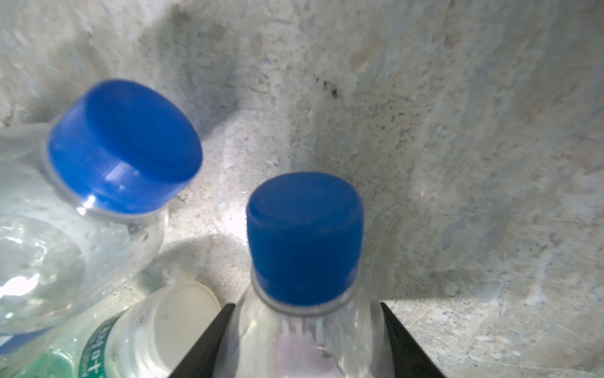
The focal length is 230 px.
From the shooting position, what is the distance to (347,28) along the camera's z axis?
65 mm

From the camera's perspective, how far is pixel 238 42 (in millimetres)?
71

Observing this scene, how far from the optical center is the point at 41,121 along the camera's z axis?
3.77 inches

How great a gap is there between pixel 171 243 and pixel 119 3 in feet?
0.297

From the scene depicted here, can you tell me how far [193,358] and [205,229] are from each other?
0.049 metres

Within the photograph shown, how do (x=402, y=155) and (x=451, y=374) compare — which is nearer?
(x=402, y=155)

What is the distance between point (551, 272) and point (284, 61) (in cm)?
11.8

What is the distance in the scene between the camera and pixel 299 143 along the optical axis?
81 millimetres

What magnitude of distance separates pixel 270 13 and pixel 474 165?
7.8 cm

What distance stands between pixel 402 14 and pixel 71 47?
0.113 meters

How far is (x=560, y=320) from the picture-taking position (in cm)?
9.1

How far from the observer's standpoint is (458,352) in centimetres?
10.6

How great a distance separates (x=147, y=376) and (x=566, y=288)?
6.25 inches

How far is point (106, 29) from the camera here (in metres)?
0.077

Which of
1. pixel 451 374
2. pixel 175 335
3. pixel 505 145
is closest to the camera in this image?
pixel 505 145

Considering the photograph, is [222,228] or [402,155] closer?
[402,155]

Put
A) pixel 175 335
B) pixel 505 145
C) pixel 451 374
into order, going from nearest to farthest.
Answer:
pixel 505 145 < pixel 175 335 < pixel 451 374

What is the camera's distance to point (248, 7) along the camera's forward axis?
0.221 feet

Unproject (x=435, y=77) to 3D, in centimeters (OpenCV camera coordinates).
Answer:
(3.9, -3.1, 6.6)

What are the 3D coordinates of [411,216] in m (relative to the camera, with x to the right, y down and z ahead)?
(0.041, 0.009, 0.084)

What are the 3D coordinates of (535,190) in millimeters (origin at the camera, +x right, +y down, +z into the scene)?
(76, 1, 74)

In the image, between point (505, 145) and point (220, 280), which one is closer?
point (505, 145)

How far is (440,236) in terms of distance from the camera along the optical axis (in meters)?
0.085
